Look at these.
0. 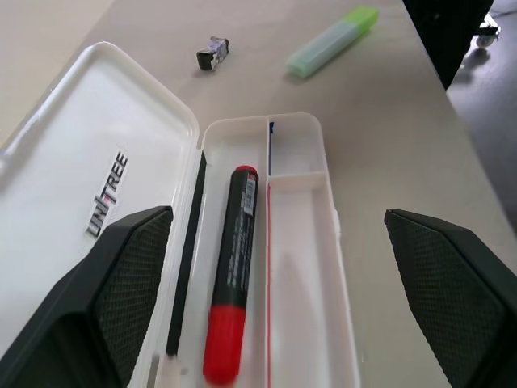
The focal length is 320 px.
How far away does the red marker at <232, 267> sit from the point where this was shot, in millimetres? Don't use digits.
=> one hundred sixty millimetres
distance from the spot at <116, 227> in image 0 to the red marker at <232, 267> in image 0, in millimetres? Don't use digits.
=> ninety-one millimetres
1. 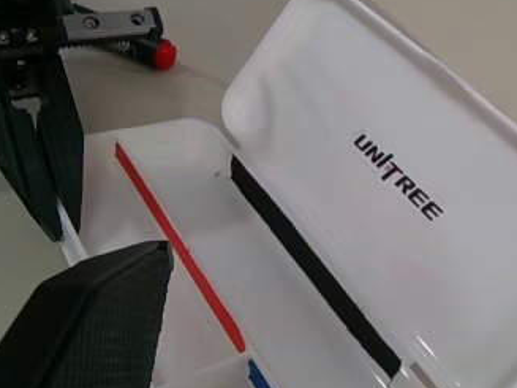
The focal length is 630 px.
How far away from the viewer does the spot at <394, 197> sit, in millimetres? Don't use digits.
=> two hundred fifty-two millimetres
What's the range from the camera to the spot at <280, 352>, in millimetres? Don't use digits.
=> two hundred forty millimetres
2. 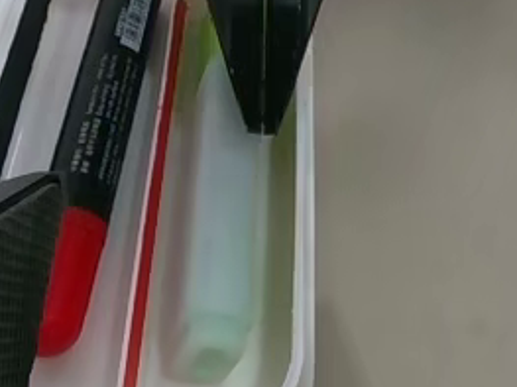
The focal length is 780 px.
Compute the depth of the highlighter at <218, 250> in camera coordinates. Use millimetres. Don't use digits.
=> one hundred eighty-one millimetres
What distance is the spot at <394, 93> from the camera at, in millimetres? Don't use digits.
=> two hundred seventeen millimetres
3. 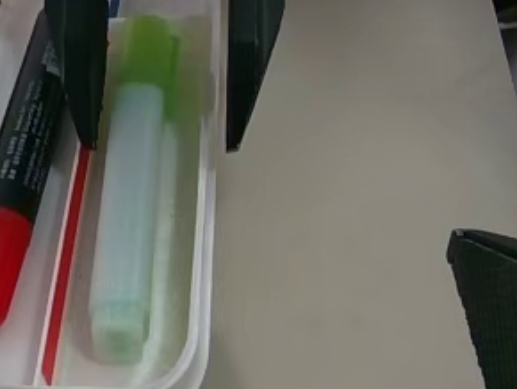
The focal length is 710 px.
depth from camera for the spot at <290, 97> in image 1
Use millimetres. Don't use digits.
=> two hundred ninety-six millimetres
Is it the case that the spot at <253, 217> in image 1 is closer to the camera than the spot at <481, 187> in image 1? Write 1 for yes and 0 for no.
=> 0
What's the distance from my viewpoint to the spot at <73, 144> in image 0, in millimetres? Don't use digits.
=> one hundred fifty-six millimetres
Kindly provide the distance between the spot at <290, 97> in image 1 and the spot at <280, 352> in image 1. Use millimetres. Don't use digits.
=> one hundred twenty-one millimetres
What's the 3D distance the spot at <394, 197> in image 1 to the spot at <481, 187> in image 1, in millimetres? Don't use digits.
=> thirty-eight millimetres
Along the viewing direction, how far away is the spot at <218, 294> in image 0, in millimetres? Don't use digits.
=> one hundred fifty-three millimetres
